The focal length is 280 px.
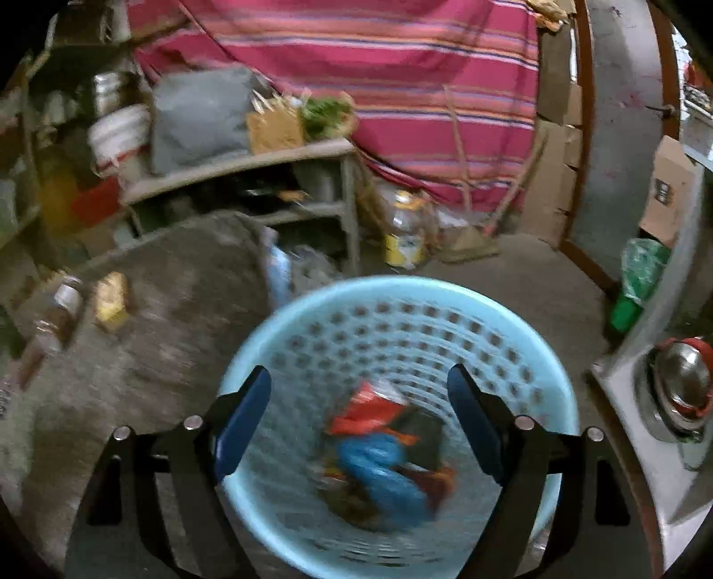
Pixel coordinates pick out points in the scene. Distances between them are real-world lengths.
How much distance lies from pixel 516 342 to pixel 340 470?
0.231m

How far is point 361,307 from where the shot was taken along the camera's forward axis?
0.260 meters

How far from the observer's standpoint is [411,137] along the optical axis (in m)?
1.040

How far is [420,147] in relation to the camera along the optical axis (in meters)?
1.069

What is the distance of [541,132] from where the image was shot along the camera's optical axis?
1.015 m

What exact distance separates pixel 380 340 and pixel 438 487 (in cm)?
20.3

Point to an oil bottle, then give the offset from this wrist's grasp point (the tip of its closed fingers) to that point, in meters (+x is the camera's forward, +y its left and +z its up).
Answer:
[405,232], offset (0.906, -0.183, 0.268)

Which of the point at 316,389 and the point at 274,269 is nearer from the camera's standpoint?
the point at 316,389

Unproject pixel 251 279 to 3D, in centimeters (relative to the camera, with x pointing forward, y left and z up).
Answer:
(32.6, 13.4, 1.6)

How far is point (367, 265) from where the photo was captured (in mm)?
1136

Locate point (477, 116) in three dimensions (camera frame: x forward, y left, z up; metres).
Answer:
(0.989, -0.549, 0.811)

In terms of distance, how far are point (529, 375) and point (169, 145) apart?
1.144 m

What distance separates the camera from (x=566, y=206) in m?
1.094

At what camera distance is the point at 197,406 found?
0.531 ft

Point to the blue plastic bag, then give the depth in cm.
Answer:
(379, 472), 24.3 cm

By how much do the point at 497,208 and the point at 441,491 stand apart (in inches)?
53.19

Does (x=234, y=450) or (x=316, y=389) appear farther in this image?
(x=316, y=389)

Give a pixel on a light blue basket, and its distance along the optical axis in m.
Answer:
(401, 293), 0.259 m

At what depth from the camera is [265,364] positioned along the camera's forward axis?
198 mm

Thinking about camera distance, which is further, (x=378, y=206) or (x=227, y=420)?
(x=378, y=206)
